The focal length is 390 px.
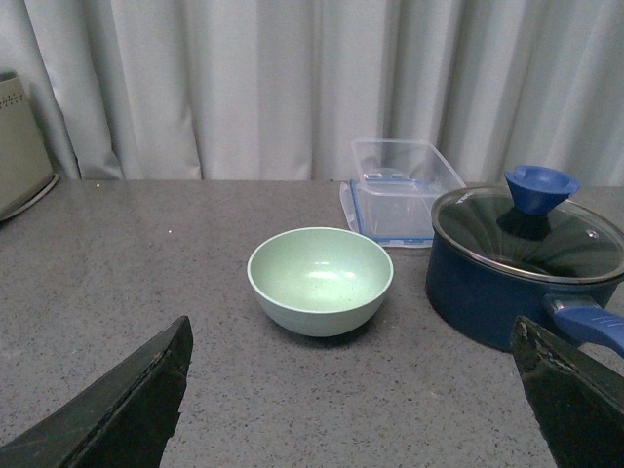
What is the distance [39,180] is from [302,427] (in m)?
0.61

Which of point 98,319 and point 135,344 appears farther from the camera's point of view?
point 98,319

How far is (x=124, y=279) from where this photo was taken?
448 mm

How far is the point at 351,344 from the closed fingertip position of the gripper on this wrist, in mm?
272

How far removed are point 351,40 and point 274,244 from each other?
0.37 metres

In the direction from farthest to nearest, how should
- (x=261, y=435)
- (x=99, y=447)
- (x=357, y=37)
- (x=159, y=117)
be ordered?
(x=159, y=117) → (x=357, y=37) → (x=261, y=435) → (x=99, y=447)

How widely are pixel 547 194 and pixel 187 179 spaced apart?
0.58m

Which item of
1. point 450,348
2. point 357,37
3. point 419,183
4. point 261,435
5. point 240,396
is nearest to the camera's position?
point 261,435

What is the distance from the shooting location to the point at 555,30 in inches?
23.53

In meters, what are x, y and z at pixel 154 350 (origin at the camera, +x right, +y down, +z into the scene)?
(-0.034, 0.024, 0.083)

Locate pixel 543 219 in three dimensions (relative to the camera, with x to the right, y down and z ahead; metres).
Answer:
(0.211, -0.017, 0.352)

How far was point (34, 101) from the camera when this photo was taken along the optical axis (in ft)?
2.04

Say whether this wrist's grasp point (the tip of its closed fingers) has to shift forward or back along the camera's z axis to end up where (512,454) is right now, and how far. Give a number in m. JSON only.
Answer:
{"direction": "forward", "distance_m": 0.171}

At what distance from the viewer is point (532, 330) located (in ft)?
0.30

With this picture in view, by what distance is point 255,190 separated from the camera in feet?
2.18

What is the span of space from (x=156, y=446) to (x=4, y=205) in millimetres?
633

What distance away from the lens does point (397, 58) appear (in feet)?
2.06

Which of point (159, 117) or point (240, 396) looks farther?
point (159, 117)

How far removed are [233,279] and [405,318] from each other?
19.6cm

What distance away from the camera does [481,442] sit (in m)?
0.28

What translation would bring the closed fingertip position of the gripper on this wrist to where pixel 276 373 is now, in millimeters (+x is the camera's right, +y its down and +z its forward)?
(-39, 93, 230)

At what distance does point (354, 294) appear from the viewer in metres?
0.41

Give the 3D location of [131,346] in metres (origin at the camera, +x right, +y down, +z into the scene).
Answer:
(-0.168, 0.100, 0.358)

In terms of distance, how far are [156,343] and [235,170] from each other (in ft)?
2.08

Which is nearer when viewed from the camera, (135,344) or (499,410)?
(499,410)

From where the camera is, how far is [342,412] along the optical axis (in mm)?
299

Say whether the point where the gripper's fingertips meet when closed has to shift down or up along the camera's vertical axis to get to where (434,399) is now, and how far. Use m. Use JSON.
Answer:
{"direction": "down", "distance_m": 0.107}
